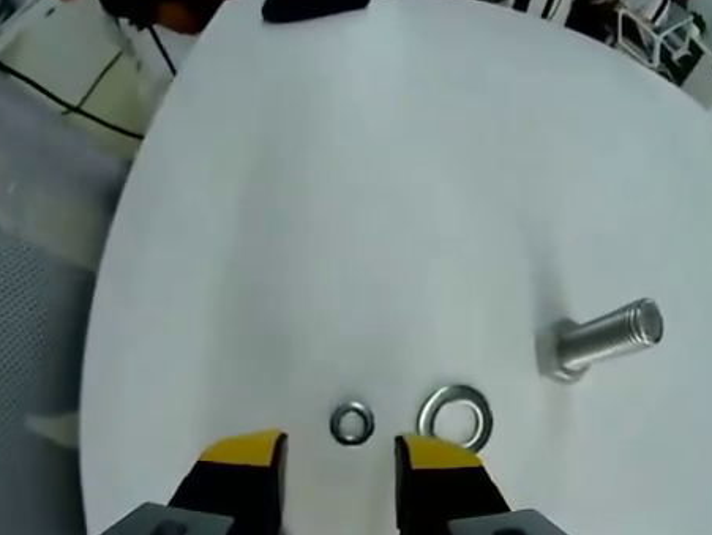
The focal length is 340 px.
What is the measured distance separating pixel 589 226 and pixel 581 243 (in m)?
0.018

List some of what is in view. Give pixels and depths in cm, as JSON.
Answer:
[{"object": "large washer", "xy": [457, 414], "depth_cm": 13.4}, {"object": "small washer", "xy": [354, 420], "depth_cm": 13.2}]

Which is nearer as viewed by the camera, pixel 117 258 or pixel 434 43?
pixel 117 258

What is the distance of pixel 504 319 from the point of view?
0.498 feet

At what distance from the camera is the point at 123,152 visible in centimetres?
19.3

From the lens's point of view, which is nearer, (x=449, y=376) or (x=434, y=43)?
(x=449, y=376)

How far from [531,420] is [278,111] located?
0.759ft

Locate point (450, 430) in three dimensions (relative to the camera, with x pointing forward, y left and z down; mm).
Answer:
(131, -43, 70)

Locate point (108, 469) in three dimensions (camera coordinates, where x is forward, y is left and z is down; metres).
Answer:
(0.113, 0.125, 0.103)

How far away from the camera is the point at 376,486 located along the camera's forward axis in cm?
12.1

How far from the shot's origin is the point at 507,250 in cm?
16.6

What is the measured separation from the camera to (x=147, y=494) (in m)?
0.111

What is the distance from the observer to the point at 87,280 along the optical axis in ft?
0.528

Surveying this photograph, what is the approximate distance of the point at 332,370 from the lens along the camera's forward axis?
0.461 ft

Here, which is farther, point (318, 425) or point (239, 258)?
point (239, 258)

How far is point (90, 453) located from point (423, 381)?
0.178 metres

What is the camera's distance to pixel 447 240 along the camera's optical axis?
16.7 cm

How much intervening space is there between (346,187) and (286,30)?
0.197 meters
